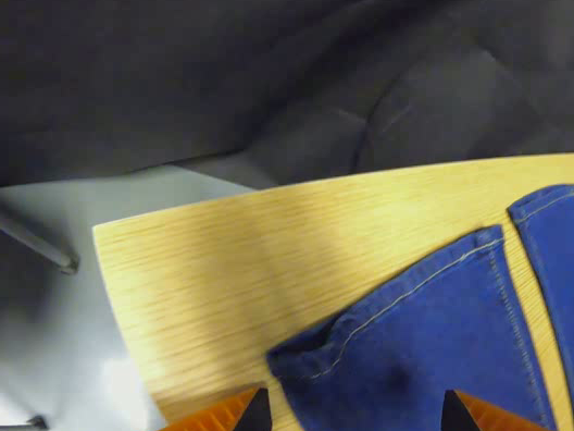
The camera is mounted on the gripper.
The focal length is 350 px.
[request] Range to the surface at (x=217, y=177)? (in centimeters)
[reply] Approximately 109.9 centimeters
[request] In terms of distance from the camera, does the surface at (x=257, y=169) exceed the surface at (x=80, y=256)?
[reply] Yep
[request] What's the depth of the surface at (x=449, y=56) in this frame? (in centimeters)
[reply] Approximately 61.3 centimeters
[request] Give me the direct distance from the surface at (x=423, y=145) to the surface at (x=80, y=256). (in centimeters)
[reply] Approximately 100.8 centimeters
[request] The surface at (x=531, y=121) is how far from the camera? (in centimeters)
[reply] Approximately 61.6 centimeters
